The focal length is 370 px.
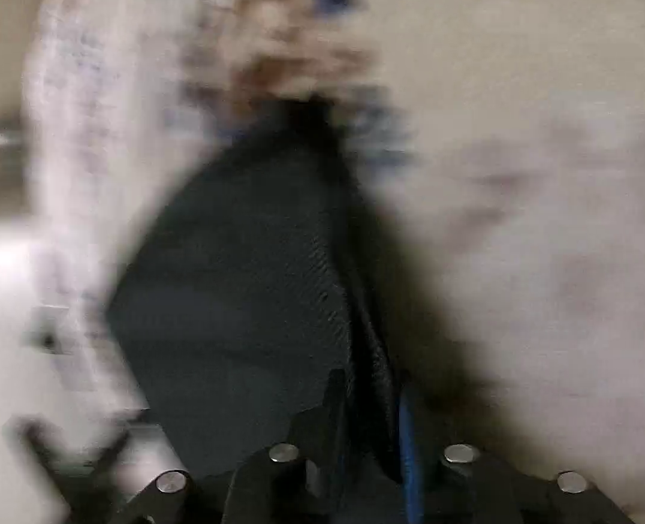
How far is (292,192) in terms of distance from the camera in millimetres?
145

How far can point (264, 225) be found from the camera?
0.503ft

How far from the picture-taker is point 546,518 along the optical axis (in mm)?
46

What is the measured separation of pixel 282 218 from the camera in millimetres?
148

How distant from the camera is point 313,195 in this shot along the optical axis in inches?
5.49

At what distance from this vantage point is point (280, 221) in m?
0.15

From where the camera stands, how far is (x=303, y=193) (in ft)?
0.47

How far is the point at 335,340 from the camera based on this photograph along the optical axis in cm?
13.5

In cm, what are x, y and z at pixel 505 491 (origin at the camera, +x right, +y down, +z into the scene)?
(3.2, 4.3, 5.1)

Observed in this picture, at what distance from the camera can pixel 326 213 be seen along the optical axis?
138 mm
